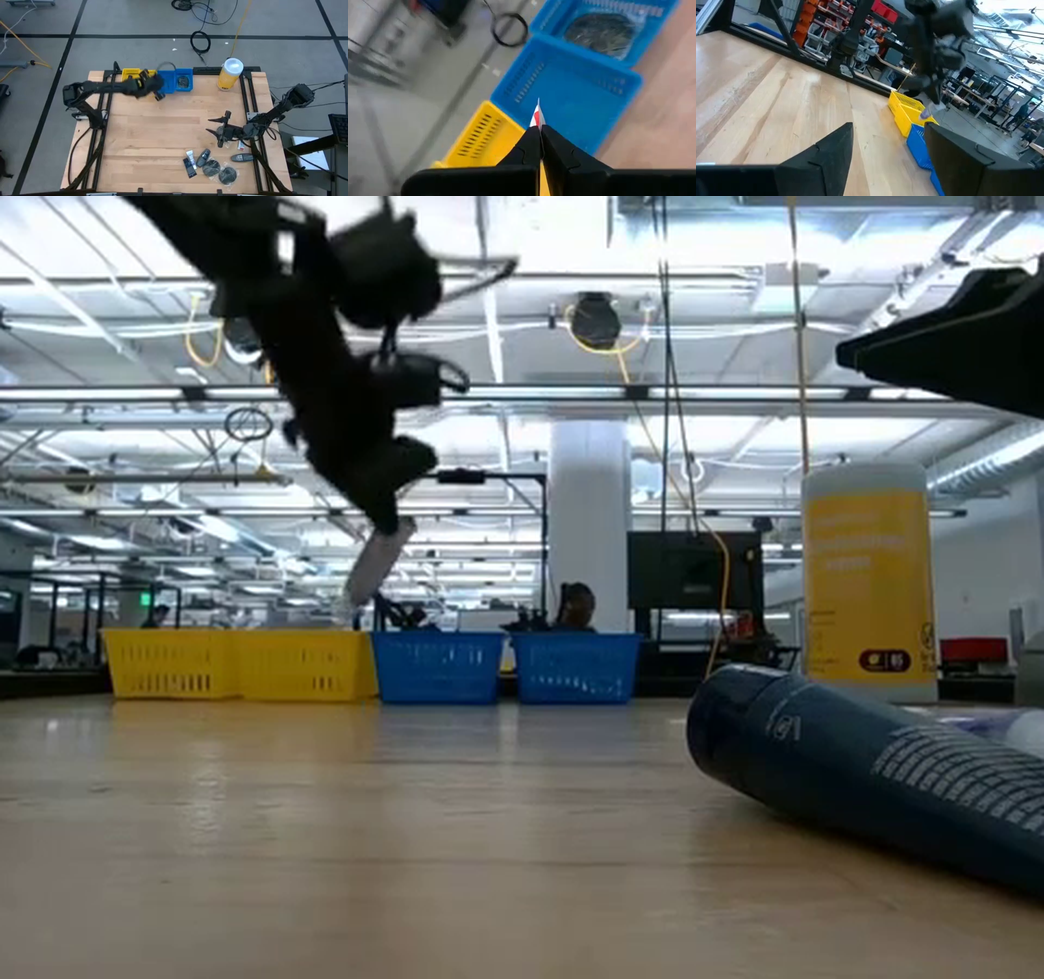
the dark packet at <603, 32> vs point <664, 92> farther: The dark packet at <603, 32>.
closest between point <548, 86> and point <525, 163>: Point <525, 163>.
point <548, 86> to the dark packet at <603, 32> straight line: 11 centimetres.
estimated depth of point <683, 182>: 4 centimetres.
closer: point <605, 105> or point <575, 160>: Point <575, 160>.
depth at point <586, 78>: 25 centimetres.
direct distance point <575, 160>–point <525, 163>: 2 centimetres.
